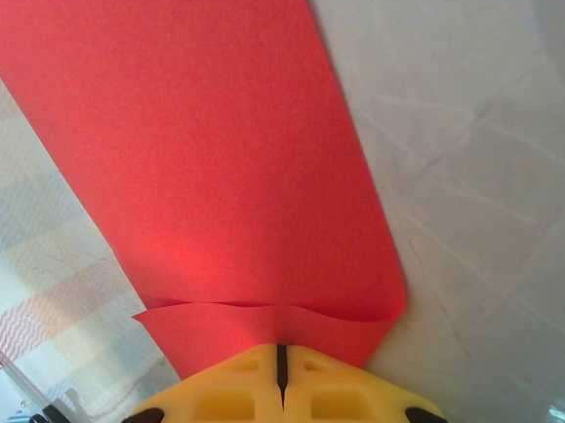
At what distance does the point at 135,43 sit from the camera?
0.078m

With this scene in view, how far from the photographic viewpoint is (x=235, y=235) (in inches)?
3.34

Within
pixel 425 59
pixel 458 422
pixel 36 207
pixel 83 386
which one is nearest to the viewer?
pixel 425 59

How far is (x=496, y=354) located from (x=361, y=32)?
0.052 m

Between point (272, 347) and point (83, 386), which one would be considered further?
point (83, 386)

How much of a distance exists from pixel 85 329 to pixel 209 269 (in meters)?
0.141

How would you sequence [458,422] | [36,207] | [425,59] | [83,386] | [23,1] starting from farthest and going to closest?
[83,386]
[36,207]
[23,1]
[458,422]
[425,59]

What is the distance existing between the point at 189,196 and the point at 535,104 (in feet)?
0.223

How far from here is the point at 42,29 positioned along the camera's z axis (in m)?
0.097

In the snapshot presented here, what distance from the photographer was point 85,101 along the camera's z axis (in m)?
0.100

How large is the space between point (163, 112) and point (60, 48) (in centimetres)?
3.9

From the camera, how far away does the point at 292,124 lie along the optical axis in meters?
0.063

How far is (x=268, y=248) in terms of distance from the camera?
0.080 metres

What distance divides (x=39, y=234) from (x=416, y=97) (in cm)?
18.2

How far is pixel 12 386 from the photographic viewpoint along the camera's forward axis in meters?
0.581

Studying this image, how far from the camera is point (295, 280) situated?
0.079m

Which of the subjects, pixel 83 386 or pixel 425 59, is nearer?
pixel 425 59

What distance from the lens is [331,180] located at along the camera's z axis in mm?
63

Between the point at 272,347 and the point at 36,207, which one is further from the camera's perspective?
the point at 36,207

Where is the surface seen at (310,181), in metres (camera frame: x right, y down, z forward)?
(0.005, -0.005, 0.066)

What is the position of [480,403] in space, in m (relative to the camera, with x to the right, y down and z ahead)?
(0.034, 0.033, 0.065)

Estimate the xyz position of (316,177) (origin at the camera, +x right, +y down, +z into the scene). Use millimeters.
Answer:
(6, -6, 65)

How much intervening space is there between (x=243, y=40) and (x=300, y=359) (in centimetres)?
6.2
